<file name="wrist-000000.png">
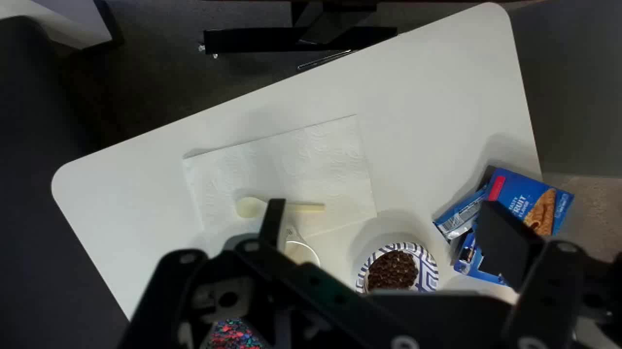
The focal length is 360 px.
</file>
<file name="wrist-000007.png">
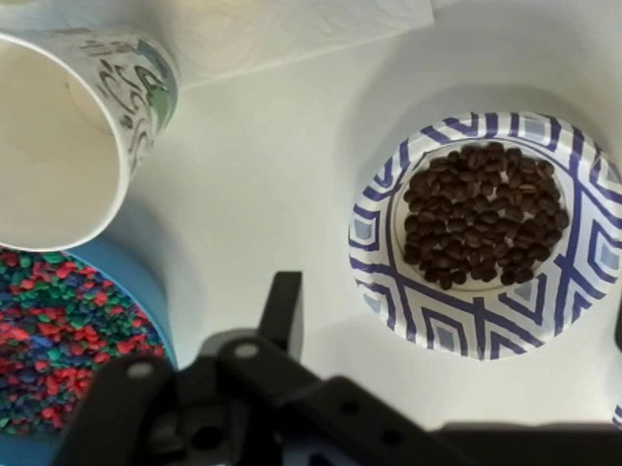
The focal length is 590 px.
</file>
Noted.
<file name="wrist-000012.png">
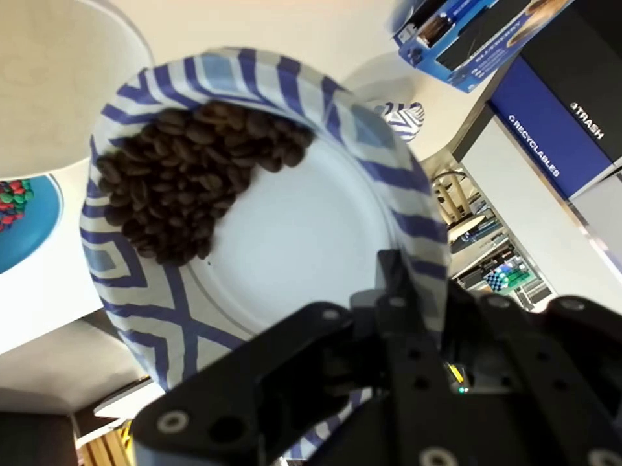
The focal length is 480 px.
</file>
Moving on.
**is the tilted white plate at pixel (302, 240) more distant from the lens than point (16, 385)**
nope

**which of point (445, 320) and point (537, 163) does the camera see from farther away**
point (537, 163)

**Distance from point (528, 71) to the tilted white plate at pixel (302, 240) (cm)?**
approx. 247.3 cm

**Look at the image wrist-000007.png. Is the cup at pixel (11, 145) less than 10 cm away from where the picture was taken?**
nope

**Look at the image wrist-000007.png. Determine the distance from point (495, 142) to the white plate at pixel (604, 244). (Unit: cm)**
approx. 8.0 cm

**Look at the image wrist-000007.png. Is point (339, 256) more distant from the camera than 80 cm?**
nope

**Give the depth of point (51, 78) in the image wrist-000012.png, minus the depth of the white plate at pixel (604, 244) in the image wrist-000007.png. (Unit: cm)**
-10.4 cm

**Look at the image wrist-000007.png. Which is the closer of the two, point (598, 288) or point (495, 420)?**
point (598, 288)

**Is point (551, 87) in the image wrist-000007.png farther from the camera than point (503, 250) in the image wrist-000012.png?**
nope

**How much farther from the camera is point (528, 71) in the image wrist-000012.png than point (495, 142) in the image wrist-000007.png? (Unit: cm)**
198.2 cm

